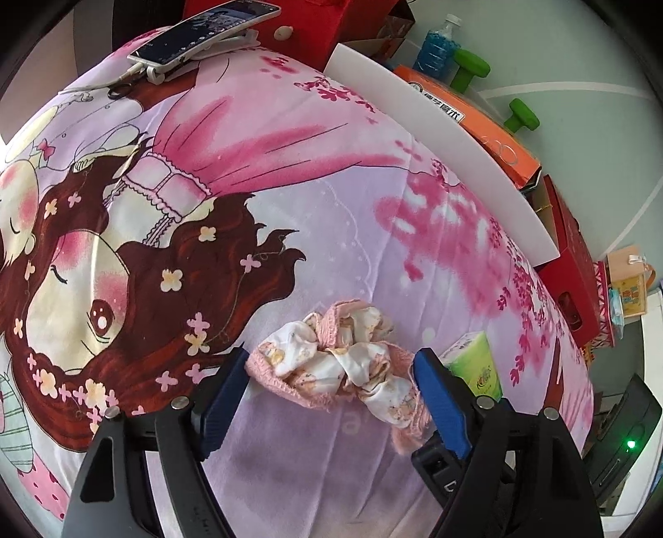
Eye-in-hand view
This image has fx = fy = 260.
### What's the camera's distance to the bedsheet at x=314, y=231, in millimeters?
Around 150 millimeters

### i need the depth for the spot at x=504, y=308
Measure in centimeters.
Around 21.2 centimeters

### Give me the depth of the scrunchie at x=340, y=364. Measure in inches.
Around 4.2 inches

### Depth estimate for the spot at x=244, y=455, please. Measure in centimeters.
Around 10.1 centimeters

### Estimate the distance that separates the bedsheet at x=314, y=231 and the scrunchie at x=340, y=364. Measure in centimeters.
Around 8.0 centimeters

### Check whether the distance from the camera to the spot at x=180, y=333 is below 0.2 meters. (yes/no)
Yes

